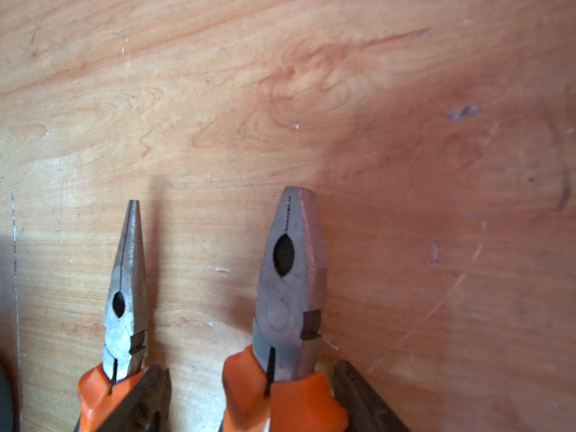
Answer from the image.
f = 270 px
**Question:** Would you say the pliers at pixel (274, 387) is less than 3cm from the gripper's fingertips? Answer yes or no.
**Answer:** yes

